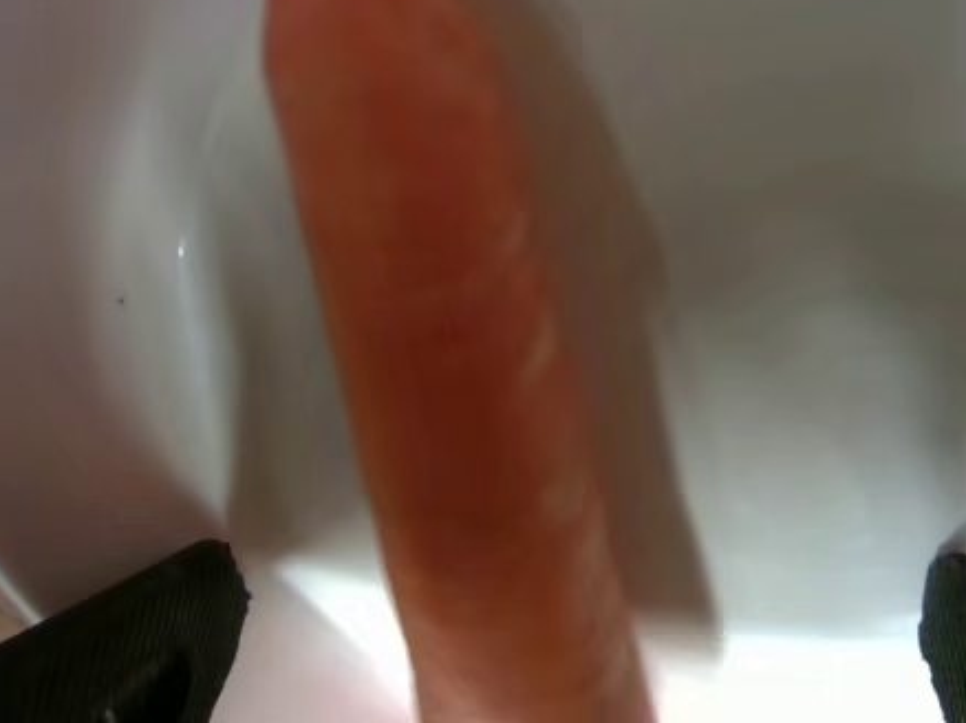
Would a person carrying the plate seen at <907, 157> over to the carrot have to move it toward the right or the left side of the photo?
Left
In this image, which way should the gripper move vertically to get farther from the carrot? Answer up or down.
Down
